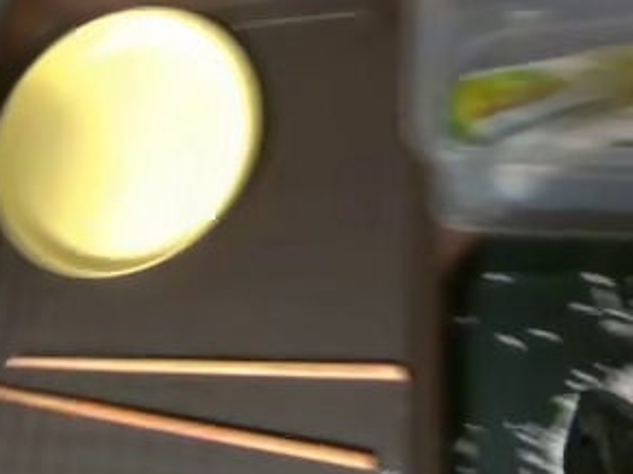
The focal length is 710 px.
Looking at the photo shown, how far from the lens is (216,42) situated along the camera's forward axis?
45.0 cm

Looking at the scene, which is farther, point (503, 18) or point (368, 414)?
point (503, 18)

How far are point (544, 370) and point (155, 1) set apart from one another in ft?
1.129

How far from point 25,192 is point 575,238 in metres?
0.335

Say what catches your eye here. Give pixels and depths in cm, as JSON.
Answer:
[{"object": "wrapper", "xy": [586, 85], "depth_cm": 38.5}]

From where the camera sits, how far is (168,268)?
16.86 inches

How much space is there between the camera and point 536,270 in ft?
1.279

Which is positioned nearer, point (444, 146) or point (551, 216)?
point (444, 146)

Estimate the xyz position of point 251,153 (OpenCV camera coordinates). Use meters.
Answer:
(-0.041, -0.052, 0.432)

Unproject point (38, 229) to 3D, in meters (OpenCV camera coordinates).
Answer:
(-0.183, -0.004, 0.445)

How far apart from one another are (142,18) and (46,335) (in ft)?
0.726

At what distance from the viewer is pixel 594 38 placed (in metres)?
0.407

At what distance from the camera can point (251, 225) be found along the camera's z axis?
426 millimetres

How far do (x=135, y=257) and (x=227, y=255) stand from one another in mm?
59

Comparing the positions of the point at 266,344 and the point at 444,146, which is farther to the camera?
the point at 266,344

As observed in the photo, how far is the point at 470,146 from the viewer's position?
0.319m

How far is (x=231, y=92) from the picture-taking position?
444 mm

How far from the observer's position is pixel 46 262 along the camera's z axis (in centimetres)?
42.7
